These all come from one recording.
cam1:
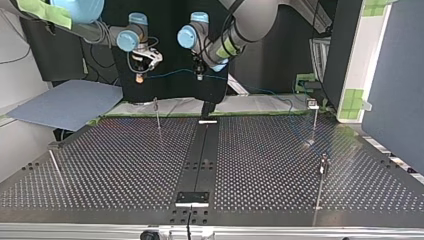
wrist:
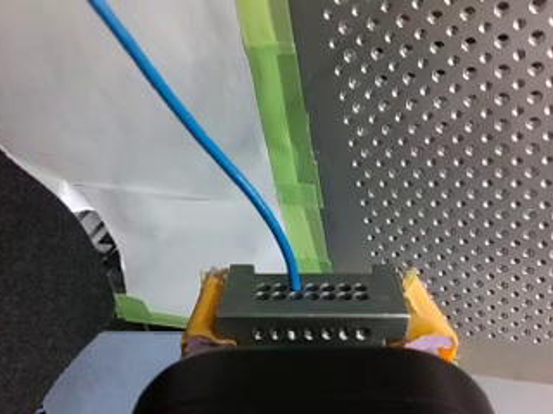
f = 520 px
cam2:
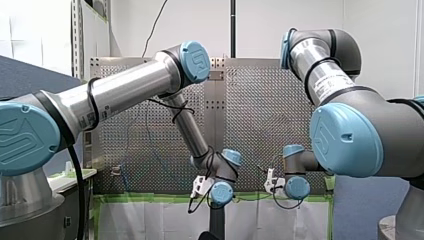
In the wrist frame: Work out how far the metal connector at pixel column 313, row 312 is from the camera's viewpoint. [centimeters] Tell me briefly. Its depth is about 10.6 cm.
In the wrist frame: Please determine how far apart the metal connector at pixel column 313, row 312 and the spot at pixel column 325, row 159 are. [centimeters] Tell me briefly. Close to 33.6 cm.
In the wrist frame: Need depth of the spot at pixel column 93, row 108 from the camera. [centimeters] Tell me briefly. 51.8 cm from the camera.
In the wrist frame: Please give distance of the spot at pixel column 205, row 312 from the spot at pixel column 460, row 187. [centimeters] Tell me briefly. Close to 33.4 cm.
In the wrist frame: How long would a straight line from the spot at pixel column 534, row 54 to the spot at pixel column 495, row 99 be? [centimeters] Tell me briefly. Roughly 3.8 cm in a straight line.
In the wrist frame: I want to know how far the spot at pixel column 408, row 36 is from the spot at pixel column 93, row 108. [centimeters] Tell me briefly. I get 31.5 cm.
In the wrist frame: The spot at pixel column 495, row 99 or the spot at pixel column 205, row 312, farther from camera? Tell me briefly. the spot at pixel column 495, row 99
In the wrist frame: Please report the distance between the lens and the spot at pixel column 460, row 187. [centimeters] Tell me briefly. Close to 40.4 cm.
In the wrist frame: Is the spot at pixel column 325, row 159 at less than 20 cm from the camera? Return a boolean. False
